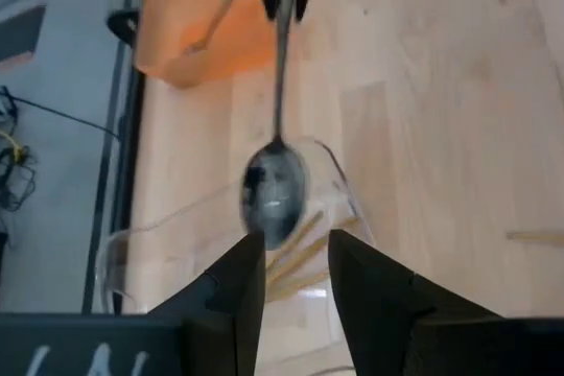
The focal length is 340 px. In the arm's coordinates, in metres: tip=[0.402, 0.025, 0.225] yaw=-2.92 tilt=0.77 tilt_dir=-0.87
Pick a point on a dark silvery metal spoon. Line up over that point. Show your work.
Dark silvery metal spoon: pixel (275, 179)
Going straight down, the gripper lands at: (382, 283)
Gap right in the picture ≈ -0.042 m
Gap up in the picture ≈ 0.057 m
Picture right, in the arm's axes = (cos(yaw), sin(yaw)) = (cos(-2.92), sin(-2.92)) = (-0.976, -0.220)
Picture up, in the arm's axes = (-sin(yaw), cos(yaw)) = (0.220, -0.976)
Move = gap right * picture right + gap up * picture up = -0.042 * (-0.976, -0.220) + 0.057 * (0.220, -0.976) = (0.054, -0.046) m
Target = tip + move = (0.402, 0.025) + (0.054, -0.046) = (0.456, -0.021) m
Distance to move = sqrt(0.054^2 + (-0.046)^2) = 0.071 m
Lined up to begin with (within 0.02 m)? 0.071 >= 0.02, so no
